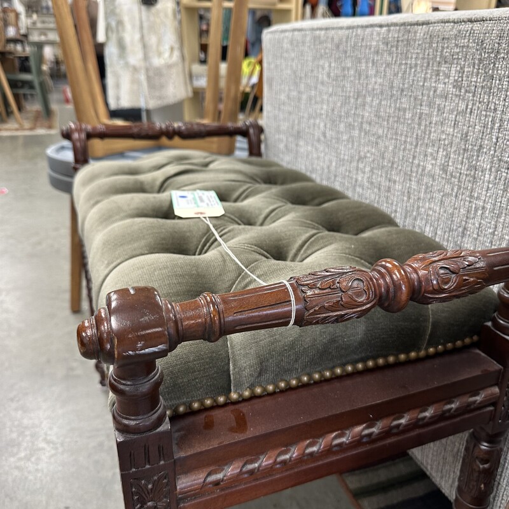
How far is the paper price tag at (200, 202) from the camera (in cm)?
73.5
